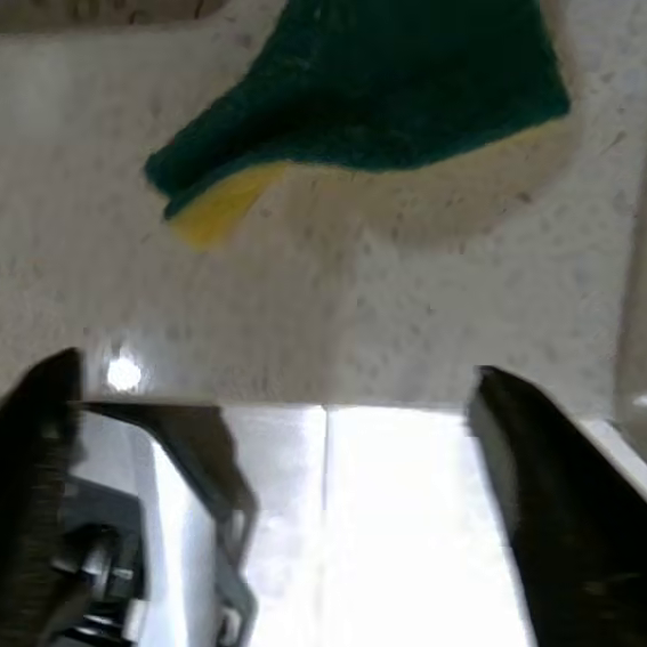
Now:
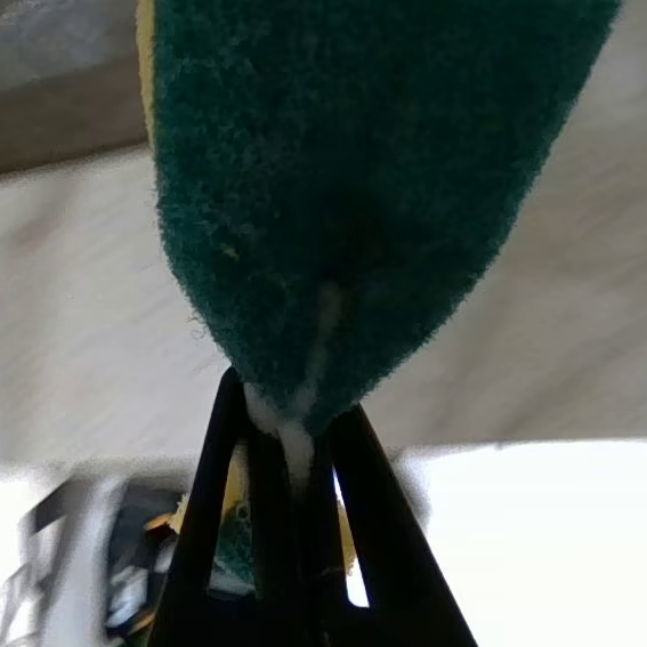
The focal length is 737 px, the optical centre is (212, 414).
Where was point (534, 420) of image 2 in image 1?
[280, 385]
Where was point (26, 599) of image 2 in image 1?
out of view
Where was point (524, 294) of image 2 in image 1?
[280, 256]
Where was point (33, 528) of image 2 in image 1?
out of view
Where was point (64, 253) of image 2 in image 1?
out of view
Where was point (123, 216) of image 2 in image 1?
out of view
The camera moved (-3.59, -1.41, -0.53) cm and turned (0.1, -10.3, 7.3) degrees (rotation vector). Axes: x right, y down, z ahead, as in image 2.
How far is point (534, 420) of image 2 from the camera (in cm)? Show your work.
Match in image 1: (280, 385)
Lens distortion: small
With the camera's turn undone = (280, 385) rotated by (-0.1, 10.3, -7.3) degrees = (413, 368)
Shift in x = 413 − 534 = -121 px
Pixels from centre = 413 − 212 = 201 px
Depth = (focal length × move right − pixels from centre × move ahead) ÷ shift = (737 × (-3.59) − 201 × (-0.53)) ÷ (-121) = (-2645.83 − (-106.53)) ÷ (-121) = -2539.3 ÷ (-121) = 21.0 cm
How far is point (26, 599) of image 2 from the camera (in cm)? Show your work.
Match in image 1: out of view, so can't triangulate
Estimated depth ≈ 114.9 cm
